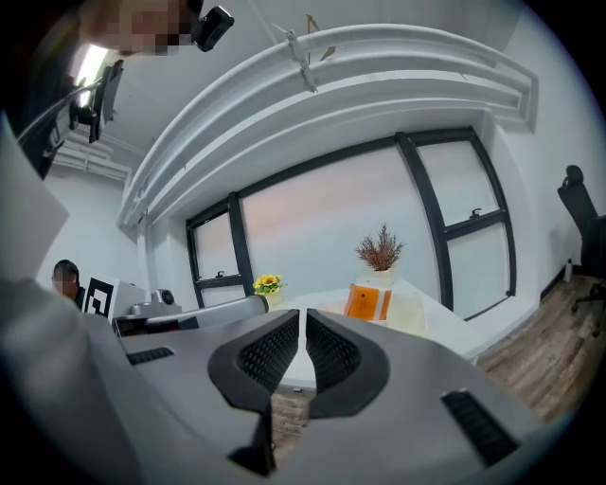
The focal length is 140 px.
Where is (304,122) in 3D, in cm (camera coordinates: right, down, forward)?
(0.8, -89.5, 90.9)

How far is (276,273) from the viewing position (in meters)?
1.29

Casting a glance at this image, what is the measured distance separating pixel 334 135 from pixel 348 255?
0.93 meters

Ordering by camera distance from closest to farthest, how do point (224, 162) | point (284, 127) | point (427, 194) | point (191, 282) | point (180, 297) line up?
point (427, 194), point (284, 127), point (224, 162), point (180, 297), point (191, 282)

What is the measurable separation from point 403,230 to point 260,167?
1.28 m

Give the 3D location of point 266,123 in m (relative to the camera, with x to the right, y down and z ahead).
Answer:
(-0.283, -0.900, 0.906)

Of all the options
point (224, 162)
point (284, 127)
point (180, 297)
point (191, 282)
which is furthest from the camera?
point (191, 282)

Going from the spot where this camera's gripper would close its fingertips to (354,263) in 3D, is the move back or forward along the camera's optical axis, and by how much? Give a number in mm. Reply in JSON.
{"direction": "forward", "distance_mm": 974}

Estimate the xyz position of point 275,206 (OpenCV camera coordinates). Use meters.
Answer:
(-0.267, -0.323, 1.315)

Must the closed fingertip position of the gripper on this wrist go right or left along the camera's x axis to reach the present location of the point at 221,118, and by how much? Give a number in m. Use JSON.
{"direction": "left", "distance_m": 0.557}

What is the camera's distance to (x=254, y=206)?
1.39 metres

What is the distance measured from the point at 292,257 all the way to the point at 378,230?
0.75 metres

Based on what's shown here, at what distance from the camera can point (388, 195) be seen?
3.314 ft

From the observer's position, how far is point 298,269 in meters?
1.22

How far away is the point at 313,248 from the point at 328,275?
0.25 metres

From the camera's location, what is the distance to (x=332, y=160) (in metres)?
1.13

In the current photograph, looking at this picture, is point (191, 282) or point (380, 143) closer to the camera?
point (380, 143)

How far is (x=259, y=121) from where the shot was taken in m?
0.88

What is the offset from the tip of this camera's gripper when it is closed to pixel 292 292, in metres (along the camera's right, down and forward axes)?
(-0.094, 0.416, 1.133)

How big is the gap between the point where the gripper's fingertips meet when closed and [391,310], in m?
0.23

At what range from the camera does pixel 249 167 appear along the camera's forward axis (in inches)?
43.08

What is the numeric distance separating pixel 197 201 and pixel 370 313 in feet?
5.91

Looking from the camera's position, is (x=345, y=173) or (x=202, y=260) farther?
(x=202, y=260)

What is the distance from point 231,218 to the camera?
1.38 m

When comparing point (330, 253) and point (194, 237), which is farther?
point (194, 237)

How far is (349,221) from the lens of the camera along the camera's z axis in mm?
1102

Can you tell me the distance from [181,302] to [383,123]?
2.71 meters
